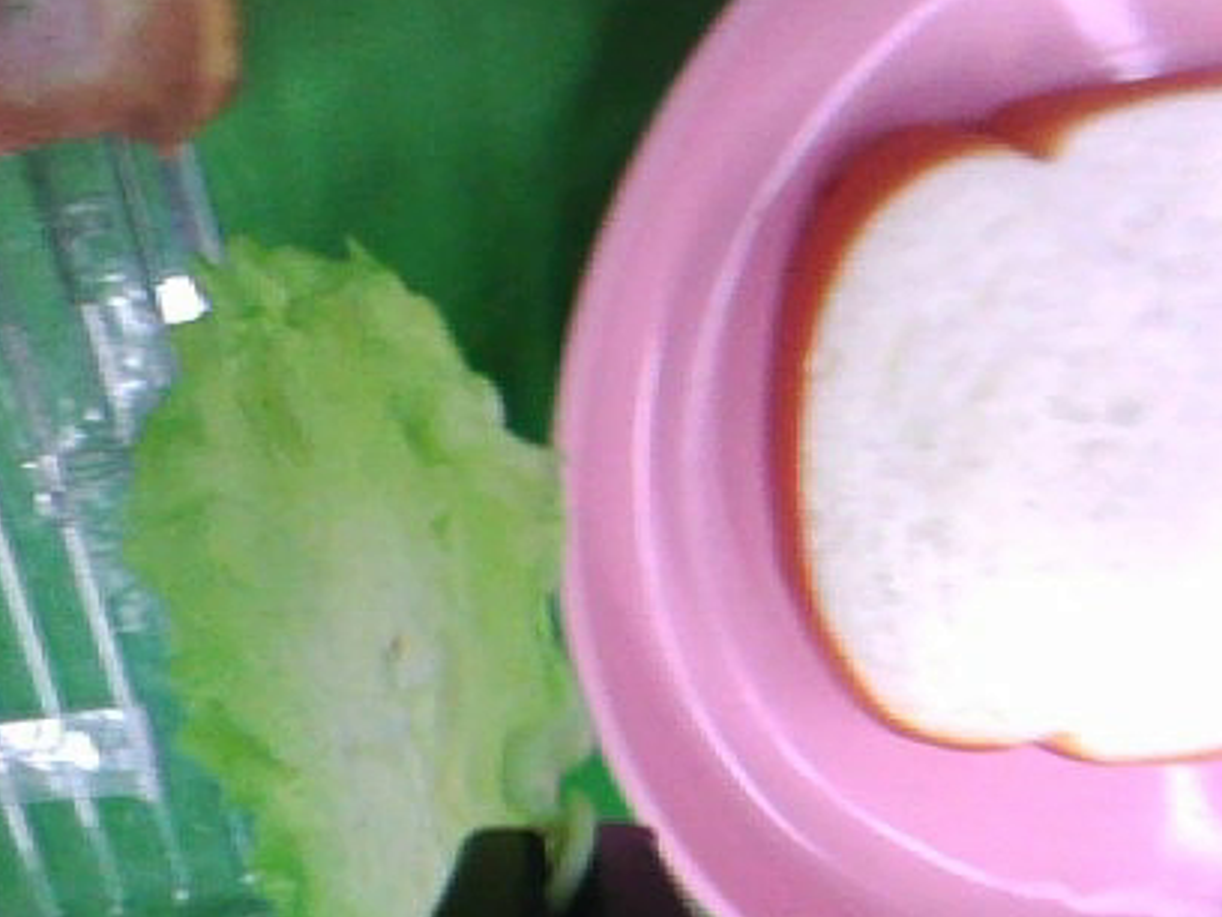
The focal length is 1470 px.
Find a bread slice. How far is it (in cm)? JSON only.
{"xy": [1148, 433], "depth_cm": 21.0}
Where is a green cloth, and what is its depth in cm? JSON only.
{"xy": [465, 58], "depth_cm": 21.6}
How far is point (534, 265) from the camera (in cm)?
22.5
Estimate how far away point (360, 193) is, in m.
0.220
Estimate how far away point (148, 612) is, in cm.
23.5
